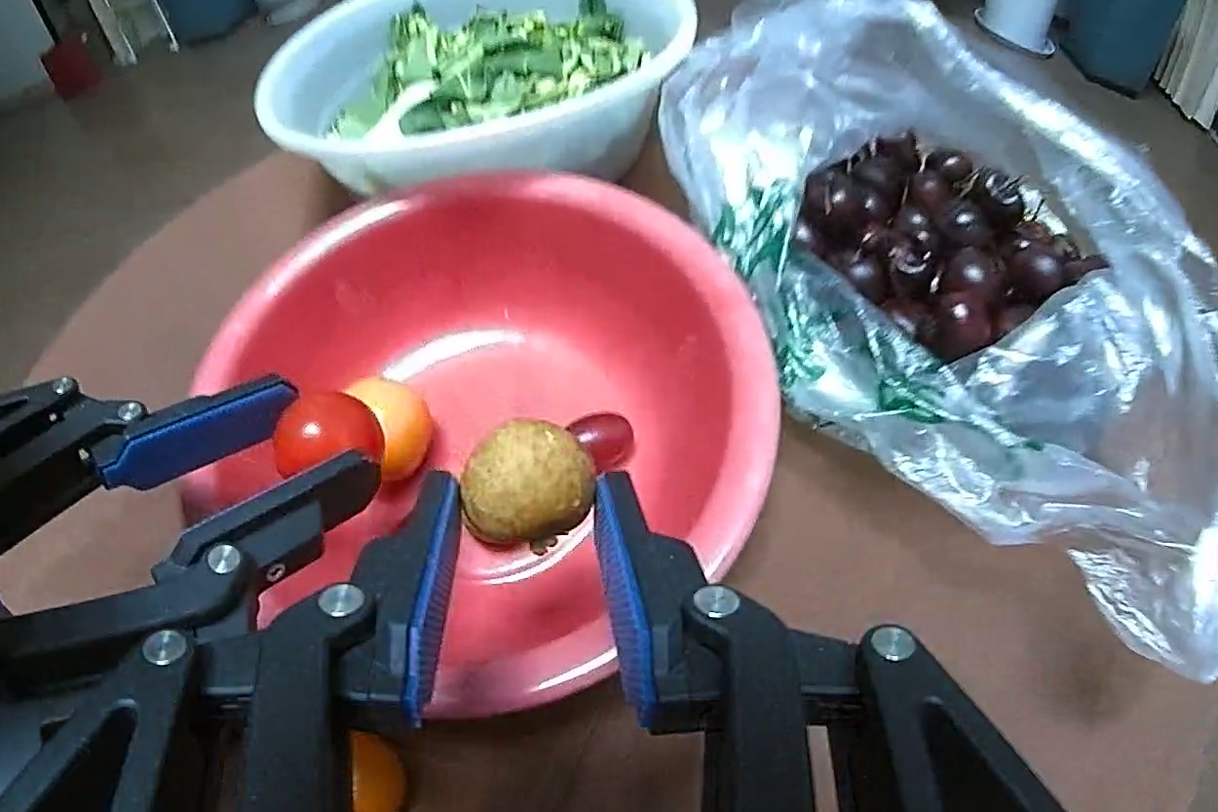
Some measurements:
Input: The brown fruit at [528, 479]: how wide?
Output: 2.8 centimeters
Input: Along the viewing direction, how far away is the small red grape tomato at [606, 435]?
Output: 20.7 centimeters
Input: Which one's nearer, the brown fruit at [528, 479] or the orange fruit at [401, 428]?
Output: the brown fruit
